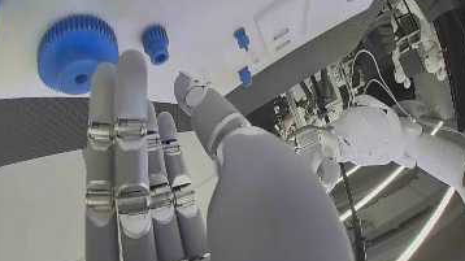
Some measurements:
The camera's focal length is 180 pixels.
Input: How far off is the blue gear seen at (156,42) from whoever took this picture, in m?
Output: 0.120 meters, roughly.
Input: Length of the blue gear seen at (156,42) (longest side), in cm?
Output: Roughly 2.6 centimeters.
